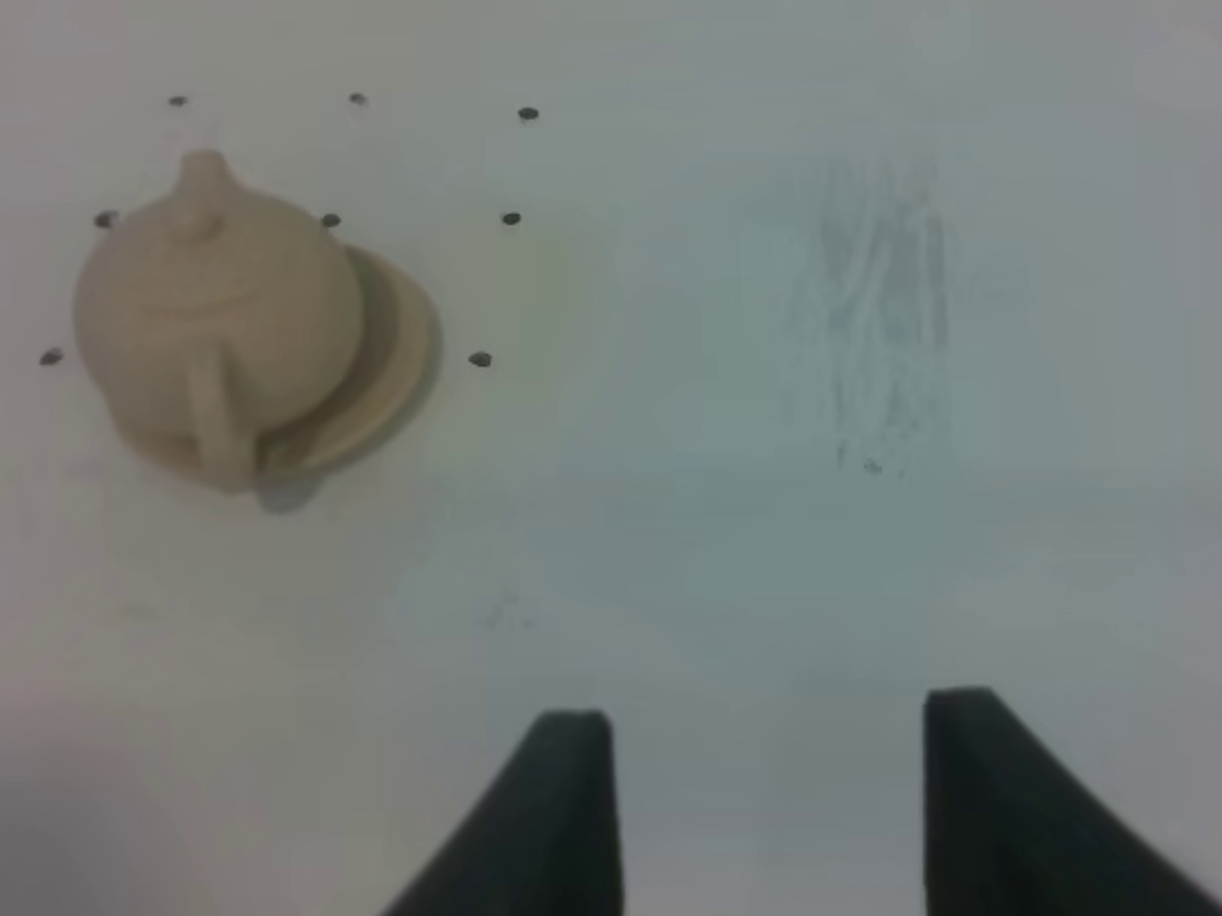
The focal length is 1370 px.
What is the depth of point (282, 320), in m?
0.42
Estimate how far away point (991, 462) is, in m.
0.45
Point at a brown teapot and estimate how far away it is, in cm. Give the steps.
Pixel: (219, 302)
Opposite edges: (122, 424), (307, 214)
Apparent size = sqrt((307 - 122)**2 + (424 - 214)**2) = 280 px
Real size ~ 8.6 cm
Depth = focal length * real size / apparent size = 1370 * 8.6 / 280 = 42.1 cm
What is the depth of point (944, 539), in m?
0.43
